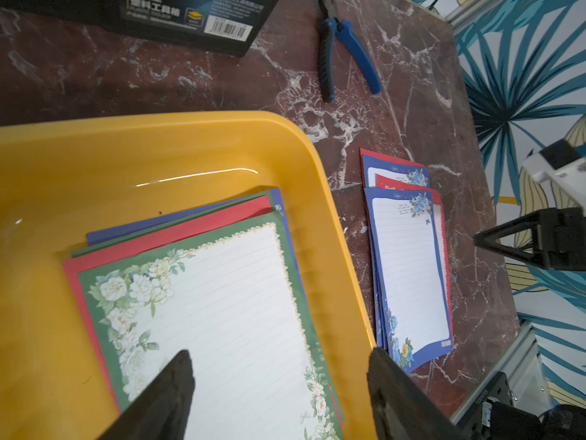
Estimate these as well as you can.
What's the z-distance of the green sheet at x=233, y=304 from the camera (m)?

0.224 m

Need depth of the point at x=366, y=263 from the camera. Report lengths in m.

0.344 m

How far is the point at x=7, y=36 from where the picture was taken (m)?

0.165 m

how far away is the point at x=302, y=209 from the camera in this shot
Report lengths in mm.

245 mm

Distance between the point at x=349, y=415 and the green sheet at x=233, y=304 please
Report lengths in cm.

17.1 cm

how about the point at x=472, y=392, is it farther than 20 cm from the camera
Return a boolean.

True

